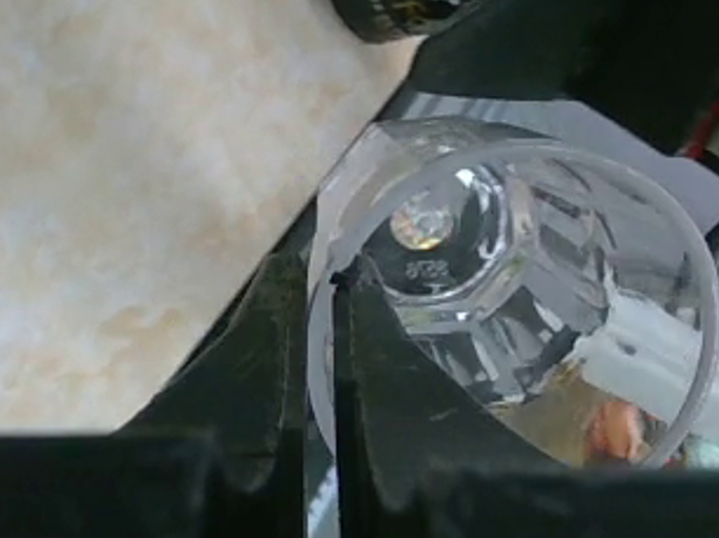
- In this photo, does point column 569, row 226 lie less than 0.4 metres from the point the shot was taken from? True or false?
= true
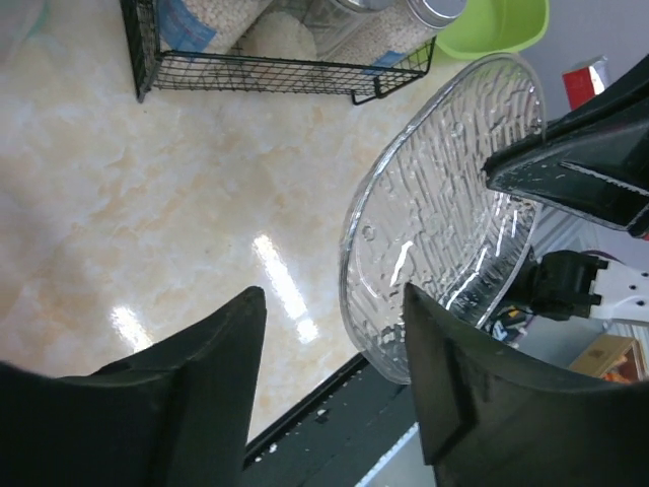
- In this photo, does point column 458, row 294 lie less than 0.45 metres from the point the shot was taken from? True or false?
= true
